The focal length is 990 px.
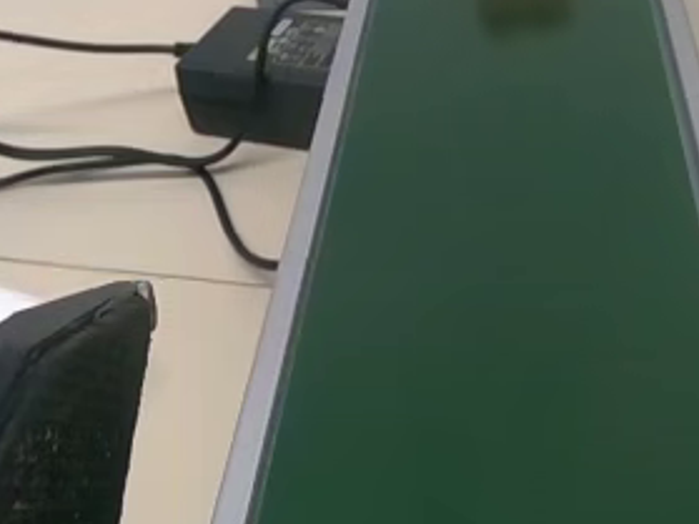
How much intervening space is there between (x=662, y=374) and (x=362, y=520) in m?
0.060

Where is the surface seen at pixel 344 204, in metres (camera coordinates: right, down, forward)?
(-0.001, -0.014, 0.231)

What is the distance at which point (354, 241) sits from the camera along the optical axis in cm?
22.1

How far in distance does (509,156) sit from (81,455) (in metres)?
0.172

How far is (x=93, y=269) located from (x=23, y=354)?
0.274 m

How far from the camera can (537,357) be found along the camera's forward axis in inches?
7.33

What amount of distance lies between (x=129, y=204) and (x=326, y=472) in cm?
21.9

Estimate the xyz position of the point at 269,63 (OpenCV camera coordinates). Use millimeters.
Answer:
(-30, -75, 372)

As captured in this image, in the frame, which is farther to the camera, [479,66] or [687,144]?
[479,66]

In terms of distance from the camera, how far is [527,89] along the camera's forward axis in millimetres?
259

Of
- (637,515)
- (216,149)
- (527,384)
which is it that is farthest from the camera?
(216,149)

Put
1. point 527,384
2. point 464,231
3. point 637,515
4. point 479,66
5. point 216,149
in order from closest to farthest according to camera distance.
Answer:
point 637,515 < point 527,384 < point 464,231 < point 479,66 < point 216,149

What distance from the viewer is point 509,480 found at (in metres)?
0.166

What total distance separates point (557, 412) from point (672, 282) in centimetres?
4.1

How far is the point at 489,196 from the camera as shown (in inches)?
8.89

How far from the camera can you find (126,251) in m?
0.349

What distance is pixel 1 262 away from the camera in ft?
1.171

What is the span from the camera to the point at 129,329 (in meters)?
0.096

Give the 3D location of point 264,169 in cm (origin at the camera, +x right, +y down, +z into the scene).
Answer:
(-3.2, -3.5, 37.4)

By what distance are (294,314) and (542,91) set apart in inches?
3.84

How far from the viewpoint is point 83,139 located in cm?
41.1

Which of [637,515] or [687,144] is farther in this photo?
[687,144]

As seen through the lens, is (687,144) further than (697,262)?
Yes
